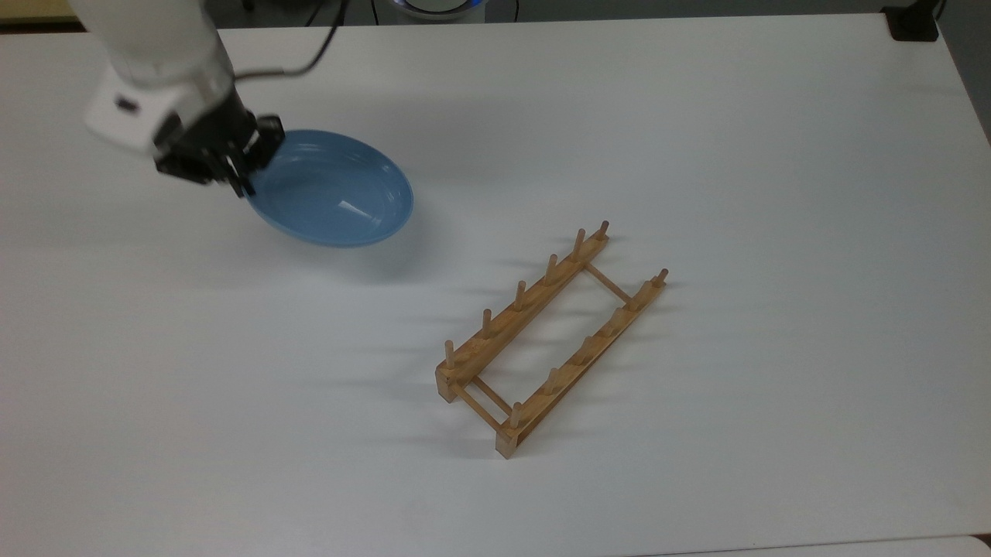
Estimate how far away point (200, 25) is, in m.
0.539
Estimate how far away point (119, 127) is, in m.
0.548
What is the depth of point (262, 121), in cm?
68.7
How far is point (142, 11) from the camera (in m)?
0.481
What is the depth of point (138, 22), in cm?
48.8
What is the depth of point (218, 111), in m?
0.607
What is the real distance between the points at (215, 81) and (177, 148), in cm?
11.8
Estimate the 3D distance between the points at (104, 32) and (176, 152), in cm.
18.2
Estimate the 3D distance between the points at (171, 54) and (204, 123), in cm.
8.8
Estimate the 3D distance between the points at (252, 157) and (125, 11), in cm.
25.4
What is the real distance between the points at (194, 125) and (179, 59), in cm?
8.3
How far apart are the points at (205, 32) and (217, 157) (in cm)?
17.1
